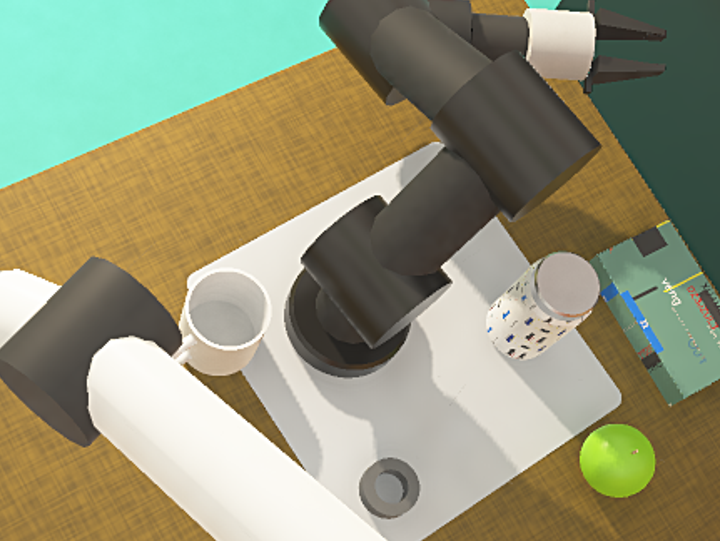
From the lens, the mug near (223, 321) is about 113.9 cm away.
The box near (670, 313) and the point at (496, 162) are 38.7 cm apart.
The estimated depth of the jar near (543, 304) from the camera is 108.2 cm.
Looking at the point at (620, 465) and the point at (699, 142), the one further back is the point at (699, 142).
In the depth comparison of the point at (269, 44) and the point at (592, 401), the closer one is the point at (592, 401).
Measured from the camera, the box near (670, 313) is 122.0 cm away.
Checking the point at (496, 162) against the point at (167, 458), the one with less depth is the point at (167, 458).
